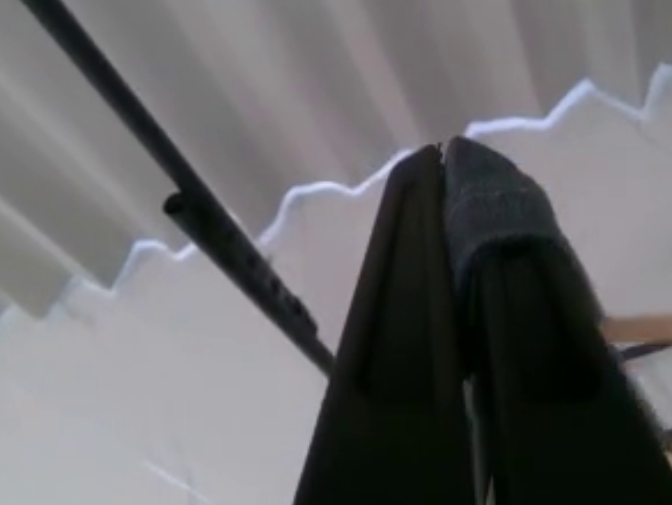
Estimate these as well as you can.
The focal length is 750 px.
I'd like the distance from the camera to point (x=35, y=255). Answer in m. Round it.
The camera is 1.64 m from point (x=35, y=255).
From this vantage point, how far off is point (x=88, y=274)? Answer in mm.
Roughly 1660 mm.
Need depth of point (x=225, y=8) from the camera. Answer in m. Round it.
Approximately 1.22 m.
